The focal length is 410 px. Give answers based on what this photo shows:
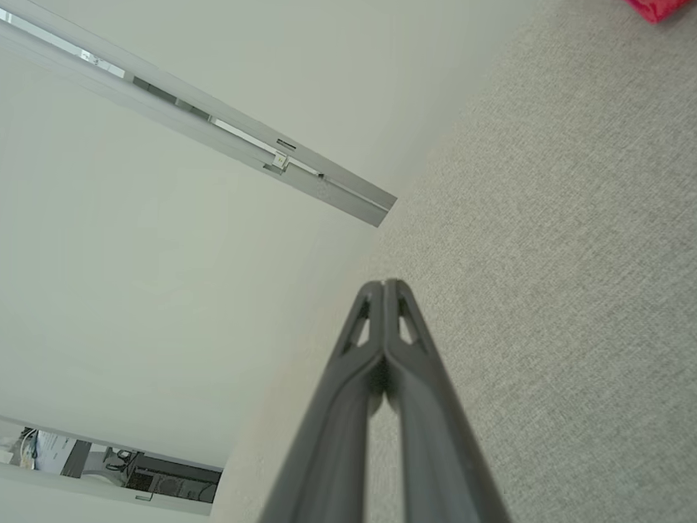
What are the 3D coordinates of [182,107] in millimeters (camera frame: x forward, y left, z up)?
(703, 279, 259)

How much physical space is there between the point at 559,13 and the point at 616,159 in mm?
182

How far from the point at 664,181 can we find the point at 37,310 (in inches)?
44.29

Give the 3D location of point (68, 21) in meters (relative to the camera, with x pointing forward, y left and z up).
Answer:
(0.617, 0.419, 0.360)

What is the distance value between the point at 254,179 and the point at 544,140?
601 millimetres

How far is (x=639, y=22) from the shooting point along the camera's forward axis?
0.726 feet

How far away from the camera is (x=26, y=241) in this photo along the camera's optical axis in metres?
0.82

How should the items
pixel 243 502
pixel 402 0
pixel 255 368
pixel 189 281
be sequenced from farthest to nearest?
pixel 255 368 → pixel 189 281 → pixel 402 0 → pixel 243 502

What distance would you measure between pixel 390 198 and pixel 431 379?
733mm

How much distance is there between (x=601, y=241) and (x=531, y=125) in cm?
12.1

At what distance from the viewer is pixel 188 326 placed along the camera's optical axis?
0.97 meters

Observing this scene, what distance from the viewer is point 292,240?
0.85 m

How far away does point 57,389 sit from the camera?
3.525ft

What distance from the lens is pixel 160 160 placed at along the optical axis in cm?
74.5

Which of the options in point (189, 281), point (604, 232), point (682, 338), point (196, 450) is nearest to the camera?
point (682, 338)

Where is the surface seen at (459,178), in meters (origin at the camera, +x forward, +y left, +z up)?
(0.336, -0.092, 0.068)

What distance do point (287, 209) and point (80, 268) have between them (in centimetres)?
45.3

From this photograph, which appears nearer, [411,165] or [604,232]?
[604,232]

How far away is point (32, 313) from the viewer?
36.61 inches

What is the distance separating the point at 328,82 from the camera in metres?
0.67

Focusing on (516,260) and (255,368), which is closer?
(516,260)

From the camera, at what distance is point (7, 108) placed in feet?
2.24

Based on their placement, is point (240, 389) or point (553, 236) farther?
point (240, 389)
